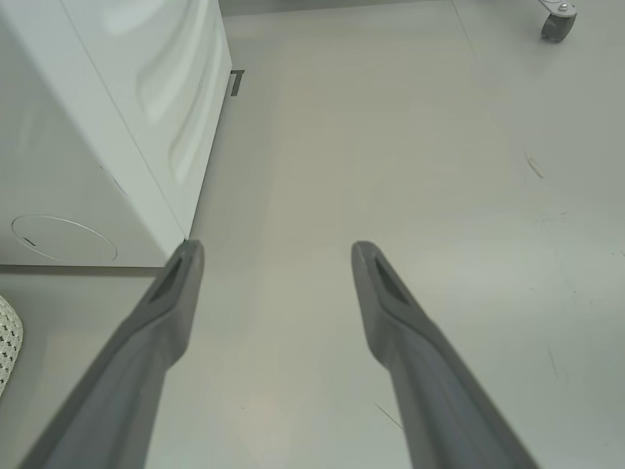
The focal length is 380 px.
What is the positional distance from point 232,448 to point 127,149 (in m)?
0.298

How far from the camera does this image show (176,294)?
0.085 metres

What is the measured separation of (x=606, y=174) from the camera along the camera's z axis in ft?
1.776

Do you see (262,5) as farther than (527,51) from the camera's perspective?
Yes

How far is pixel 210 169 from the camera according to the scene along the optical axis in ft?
1.874

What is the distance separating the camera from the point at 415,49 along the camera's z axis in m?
0.746

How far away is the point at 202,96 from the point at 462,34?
1.762 feet

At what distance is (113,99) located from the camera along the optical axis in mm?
298

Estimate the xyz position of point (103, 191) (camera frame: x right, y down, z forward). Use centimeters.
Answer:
(-18.8, -4.0, 31.6)

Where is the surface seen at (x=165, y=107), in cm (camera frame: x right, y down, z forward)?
(-16.4, -14.2, 40.2)

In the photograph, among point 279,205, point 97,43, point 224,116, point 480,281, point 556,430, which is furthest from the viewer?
point 224,116

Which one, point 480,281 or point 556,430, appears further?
point 480,281

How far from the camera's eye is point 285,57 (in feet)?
2.466

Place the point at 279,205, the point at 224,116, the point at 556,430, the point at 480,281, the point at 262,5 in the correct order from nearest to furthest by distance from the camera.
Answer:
the point at 556,430, the point at 480,281, the point at 279,205, the point at 224,116, the point at 262,5

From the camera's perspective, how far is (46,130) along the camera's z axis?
258 mm

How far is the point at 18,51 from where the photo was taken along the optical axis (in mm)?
210

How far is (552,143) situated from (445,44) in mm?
302

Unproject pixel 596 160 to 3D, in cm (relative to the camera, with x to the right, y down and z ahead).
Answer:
(38.3, -10.0, 55.8)

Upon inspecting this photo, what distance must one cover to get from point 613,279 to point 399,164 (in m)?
0.283

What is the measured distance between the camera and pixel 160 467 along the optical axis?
334mm

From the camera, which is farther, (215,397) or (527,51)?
(527,51)

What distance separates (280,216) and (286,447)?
28.1 cm

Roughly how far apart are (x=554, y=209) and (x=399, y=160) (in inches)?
7.96
